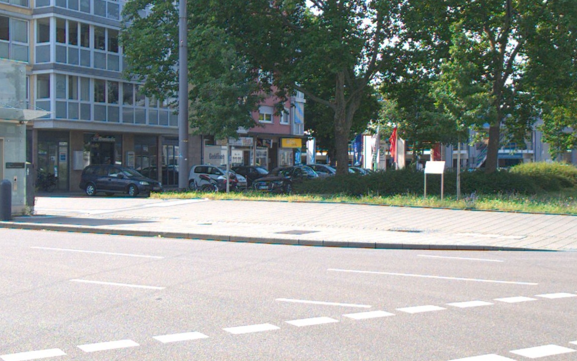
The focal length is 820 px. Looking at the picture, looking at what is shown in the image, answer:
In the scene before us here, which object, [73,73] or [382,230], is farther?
[73,73]

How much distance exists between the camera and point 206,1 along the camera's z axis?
38.1 m

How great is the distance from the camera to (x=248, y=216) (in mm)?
23786

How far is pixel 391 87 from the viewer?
49278 millimetres

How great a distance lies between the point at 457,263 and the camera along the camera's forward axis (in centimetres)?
1268

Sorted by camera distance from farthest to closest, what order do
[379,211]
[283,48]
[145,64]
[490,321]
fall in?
[283,48], [145,64], [379,211], [490,321]

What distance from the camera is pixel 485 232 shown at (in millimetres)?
18988

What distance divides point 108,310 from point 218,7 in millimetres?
30739

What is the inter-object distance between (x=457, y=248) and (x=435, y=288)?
5.90 metres

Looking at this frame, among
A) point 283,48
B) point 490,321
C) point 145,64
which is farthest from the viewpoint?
point 283,48

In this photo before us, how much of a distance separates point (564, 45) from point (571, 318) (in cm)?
3138

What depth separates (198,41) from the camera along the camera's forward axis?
36.4m

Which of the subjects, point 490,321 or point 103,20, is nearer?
point 490,321

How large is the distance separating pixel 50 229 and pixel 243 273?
9.92 metres

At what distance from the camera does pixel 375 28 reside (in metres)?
40.6

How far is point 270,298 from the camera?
8.99 meters

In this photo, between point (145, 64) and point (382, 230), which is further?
point (145, 64)

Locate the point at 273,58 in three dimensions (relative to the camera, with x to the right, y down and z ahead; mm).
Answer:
(-802, -5995, 42047)

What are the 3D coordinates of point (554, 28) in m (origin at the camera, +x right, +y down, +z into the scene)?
(10.98, -6.04, 34.76)

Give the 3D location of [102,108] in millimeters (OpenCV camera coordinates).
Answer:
(-10216, -3762, 44277)

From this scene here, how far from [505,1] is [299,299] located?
37042mm

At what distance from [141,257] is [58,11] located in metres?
31.0

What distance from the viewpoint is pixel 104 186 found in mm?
39589
